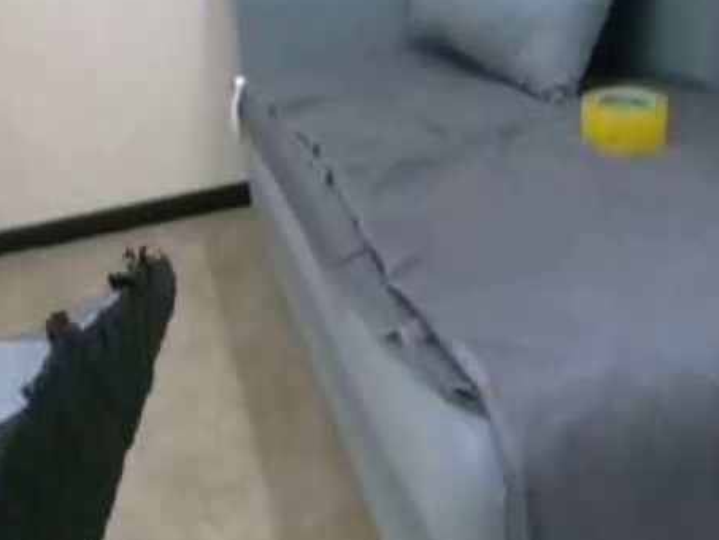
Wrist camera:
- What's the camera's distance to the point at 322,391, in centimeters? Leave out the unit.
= 117.2
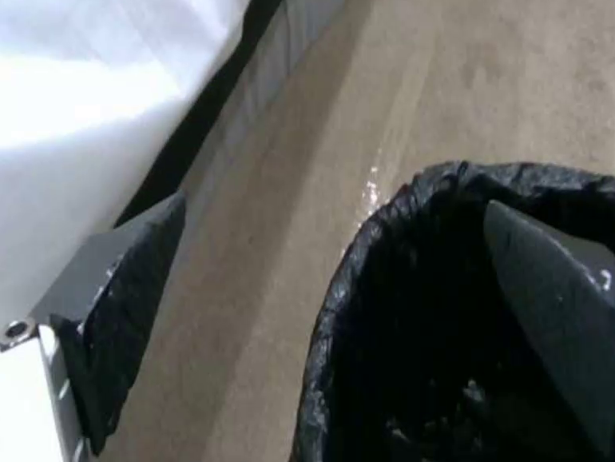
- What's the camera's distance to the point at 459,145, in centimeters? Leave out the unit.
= 64.2
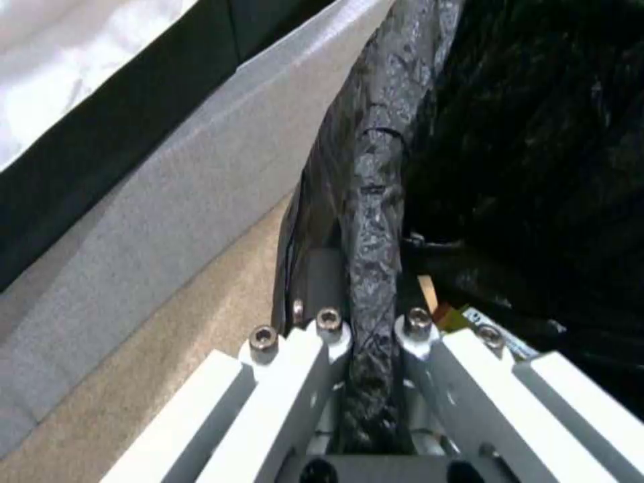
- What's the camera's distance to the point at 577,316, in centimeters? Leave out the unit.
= 23.0
